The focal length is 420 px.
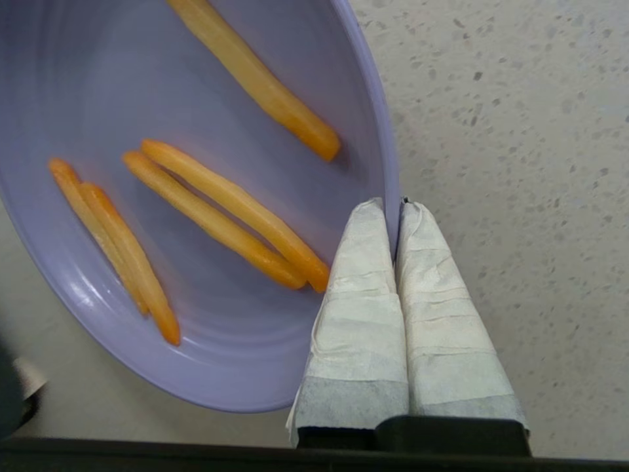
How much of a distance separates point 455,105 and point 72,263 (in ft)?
0.654

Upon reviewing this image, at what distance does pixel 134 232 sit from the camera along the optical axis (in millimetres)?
218

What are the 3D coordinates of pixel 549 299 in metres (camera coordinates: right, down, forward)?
(0.111, 0.030, 0.189)

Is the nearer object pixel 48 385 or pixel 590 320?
pixel 590 320

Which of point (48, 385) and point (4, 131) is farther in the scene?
point (48, 385)

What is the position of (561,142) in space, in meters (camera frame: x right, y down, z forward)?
(0.101, -0.038, 0.163)

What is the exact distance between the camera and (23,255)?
0.853 feet

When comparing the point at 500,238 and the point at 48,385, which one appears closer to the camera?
the point at 500,238

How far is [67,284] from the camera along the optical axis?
220mm

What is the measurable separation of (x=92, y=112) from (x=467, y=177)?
0.174 meters

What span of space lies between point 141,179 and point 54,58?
6.5cm

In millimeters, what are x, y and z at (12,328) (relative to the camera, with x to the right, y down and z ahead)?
(-190, 58, 281)

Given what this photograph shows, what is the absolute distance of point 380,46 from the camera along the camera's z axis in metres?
0.164

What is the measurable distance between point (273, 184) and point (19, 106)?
124 mm

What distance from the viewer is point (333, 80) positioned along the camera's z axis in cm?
14.8

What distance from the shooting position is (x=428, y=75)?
16.5 cm

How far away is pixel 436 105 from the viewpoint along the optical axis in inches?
6.66

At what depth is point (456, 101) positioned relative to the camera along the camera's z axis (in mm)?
167

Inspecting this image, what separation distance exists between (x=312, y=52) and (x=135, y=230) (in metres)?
0.128

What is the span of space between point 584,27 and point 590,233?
8.3cm

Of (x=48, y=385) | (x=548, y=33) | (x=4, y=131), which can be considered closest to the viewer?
(x=548, y=33)

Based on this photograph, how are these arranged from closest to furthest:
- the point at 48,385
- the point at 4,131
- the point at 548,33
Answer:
1. the point at 548,33
2. the point at 4,131
3. the point at 48,385

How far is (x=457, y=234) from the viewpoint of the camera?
0.187m
